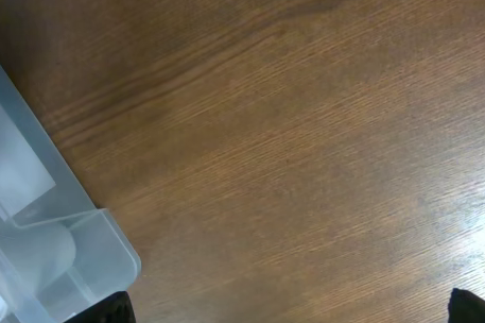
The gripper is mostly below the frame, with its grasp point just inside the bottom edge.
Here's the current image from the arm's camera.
Q: how far do I still have to push forward to be even with the container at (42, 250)
A: ~6.1 in
Q: What's the lateral misalignment of the container relative to the jaws?
A: Left: 7.7 in
